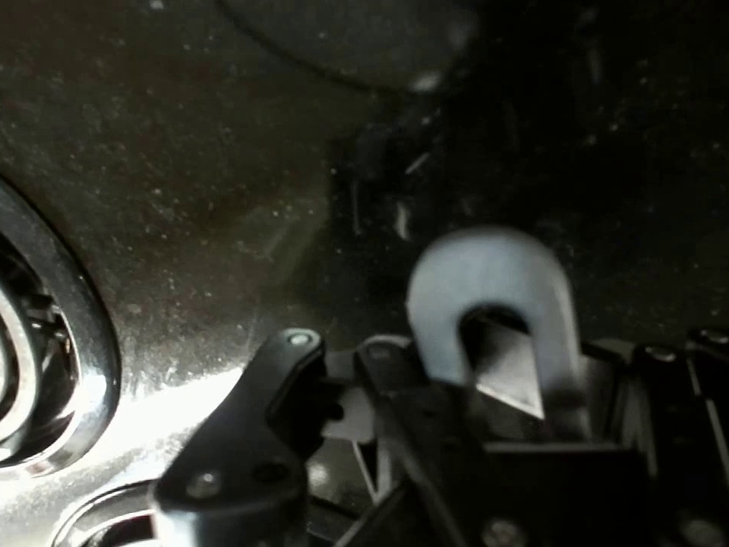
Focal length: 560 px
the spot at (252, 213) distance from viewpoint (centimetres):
18
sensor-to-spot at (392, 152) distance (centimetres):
16
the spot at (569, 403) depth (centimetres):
13
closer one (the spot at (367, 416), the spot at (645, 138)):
spot at (367, 416)
